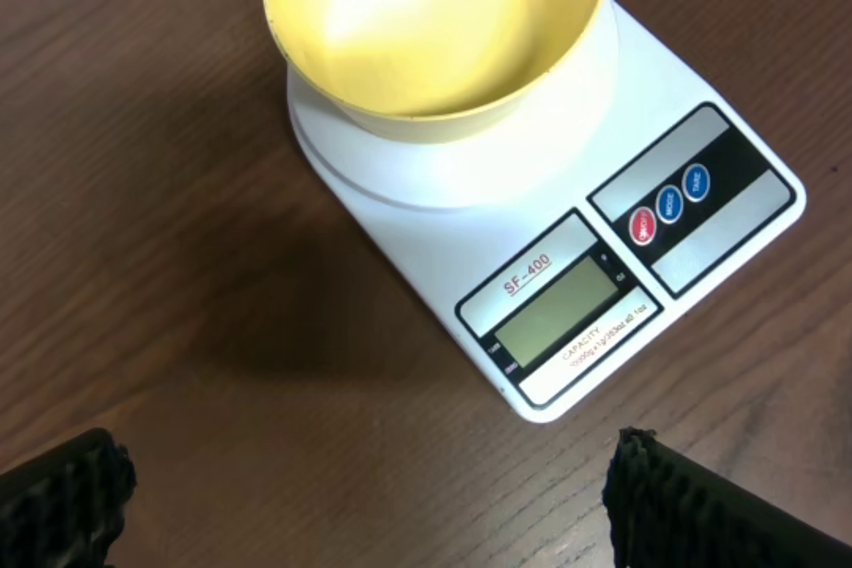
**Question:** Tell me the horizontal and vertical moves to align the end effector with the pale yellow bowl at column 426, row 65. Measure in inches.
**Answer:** 0.9 to the right, 2.4 up

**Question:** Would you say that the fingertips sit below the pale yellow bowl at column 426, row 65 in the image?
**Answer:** yes

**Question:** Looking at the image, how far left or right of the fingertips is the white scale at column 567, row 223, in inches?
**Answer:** 3.2 to the right

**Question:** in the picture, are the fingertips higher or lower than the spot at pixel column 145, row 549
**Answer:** higher

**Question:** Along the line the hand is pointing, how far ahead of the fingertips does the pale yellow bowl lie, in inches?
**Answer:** 6.4

